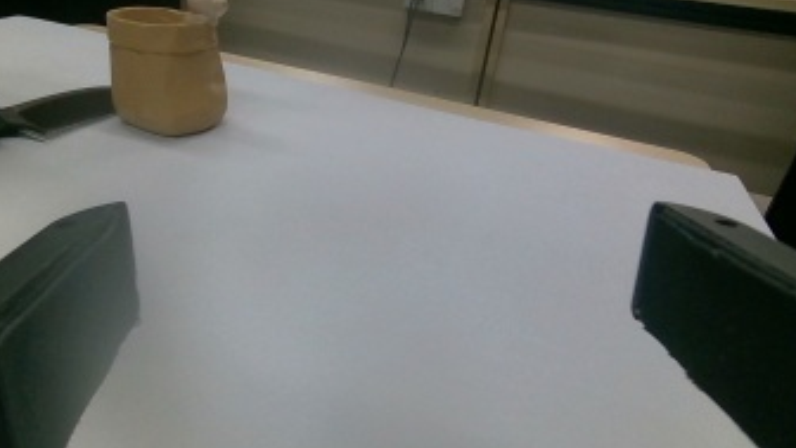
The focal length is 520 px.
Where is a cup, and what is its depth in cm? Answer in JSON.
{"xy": [167, 69], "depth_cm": 34.7}
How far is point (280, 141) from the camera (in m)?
0.377
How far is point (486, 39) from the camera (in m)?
1.429
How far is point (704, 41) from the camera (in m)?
1.228
